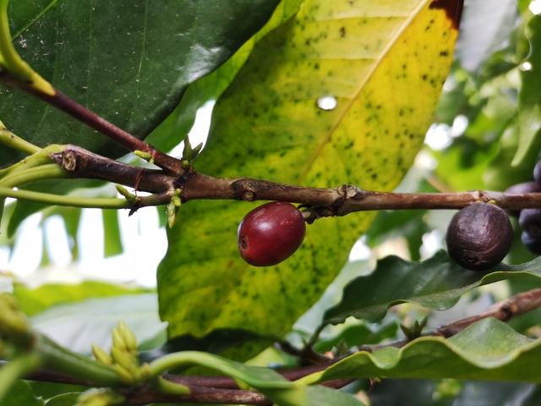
Operator: Along the viewing direction, how far away is the dark purple coffee cherry at (479,237)? A rough figure will do. Answer in a sentence.
Robot: I'd say 169 millimetres.
Operator: How far away does the red coffee cherry at (270,233) sit from the point where this was shot? A rough figure will do. Answer in a sentence.
Robot: That's 160 millimetres.
Operator: Tell me the distance from the viewpoint to the green leaf at (66,294). A rough figure will do. Tell me briefly.
Robot: Around 314 millimetres.
